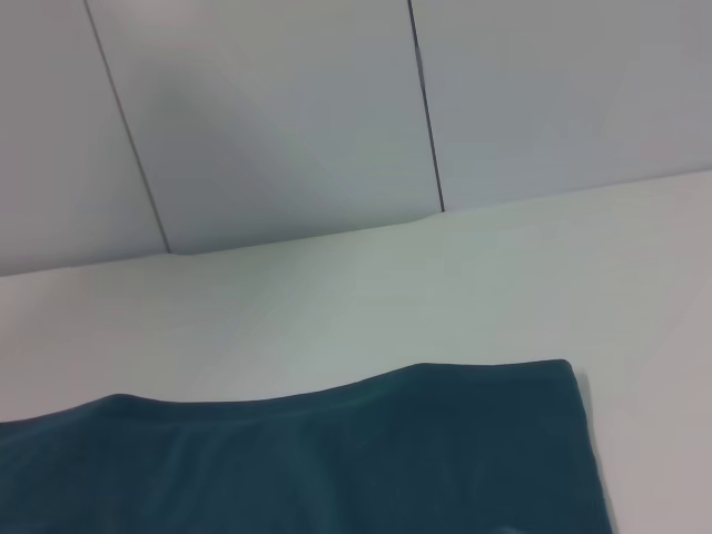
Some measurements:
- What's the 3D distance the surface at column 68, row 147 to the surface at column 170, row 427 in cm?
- about 53.1 centimeters
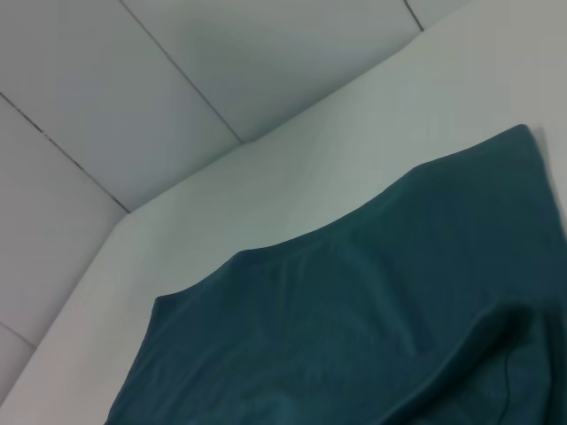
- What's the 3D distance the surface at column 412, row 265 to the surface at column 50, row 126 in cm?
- about 91.3 centimeters
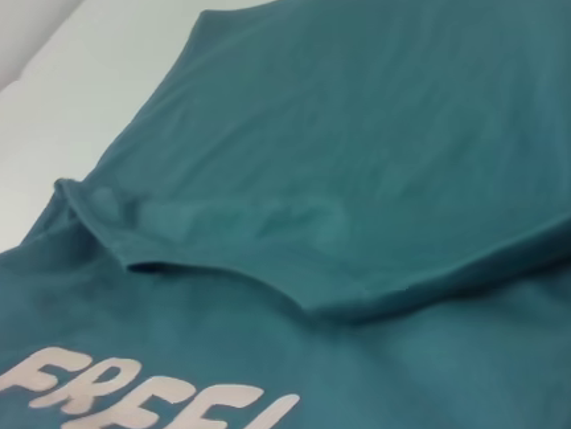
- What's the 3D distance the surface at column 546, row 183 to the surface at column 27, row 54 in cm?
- about 82.5 centimeters
